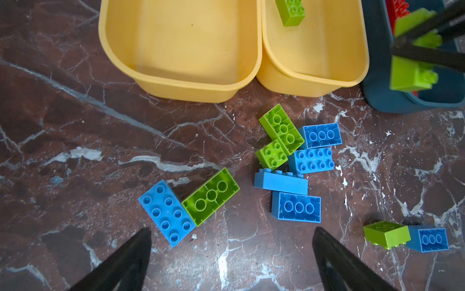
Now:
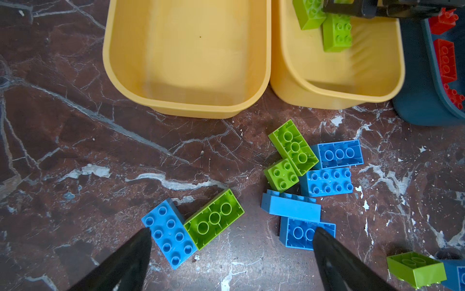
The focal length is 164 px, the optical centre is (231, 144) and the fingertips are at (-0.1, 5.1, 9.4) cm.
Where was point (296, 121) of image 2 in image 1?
[283, 107]
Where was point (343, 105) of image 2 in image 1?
[322, 91]
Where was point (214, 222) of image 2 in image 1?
[212, 199]
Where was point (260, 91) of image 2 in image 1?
[253, 73]
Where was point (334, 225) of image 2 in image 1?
[319, 198]
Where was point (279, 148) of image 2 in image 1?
[269, 130]
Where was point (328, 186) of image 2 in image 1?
[313, 163]
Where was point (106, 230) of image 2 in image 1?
[99, 213]
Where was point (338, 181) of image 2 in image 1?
[321, 160]
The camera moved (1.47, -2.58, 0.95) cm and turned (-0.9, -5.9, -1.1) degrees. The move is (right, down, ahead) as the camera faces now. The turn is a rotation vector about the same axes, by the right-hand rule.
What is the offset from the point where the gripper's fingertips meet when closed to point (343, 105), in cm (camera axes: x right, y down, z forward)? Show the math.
Same point in image 1: (322, 91)
Lens distortion: small, but non-square pixels can throw off triangulation
Depth ≈ 21.3 cm
Right of the camera ≈ 14.6 cm
Down from the camera ≈ -4.8 cm
From the fingertips = (right, down, depth) − fingertips = (14.6, -4.8, 21.3) − (-0.1, 5.1, 9.4) = (14.7, -9.9, 11.9) cm
Between the fingers? no
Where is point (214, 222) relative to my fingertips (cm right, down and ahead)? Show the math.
Same point in image 1: (212, 199)
Lens distortion: small
With the camera's turn undone = (212, 199) rotated by (0.9, 5.9, 1.1) degrees = (228, 196)
Disparity in y = 196 − 222 = -26 px
Pixels from centre = 196 − 144 = 52 px
Depth = (focal length × move down − pixels from centre × move ahead) ÷ disparity = (164 × (-2.58) − 52 × 0.95) ÷ (-26) = (-423.12 − 49.4) ÷ (-26) = -472.52 ÷ (-26) = 18.2 cm
Right of the camera ≈ -1.9 cm
Down from the camera ≈ 8.1 cm
From the fingertips = (right, down, depth) − fingertips = (-1.9, 8.1, 18.2) − (-0.1, 5.1, 9.4) = (-1.8, 3.0, 8.8) cm
Between the fingers? no
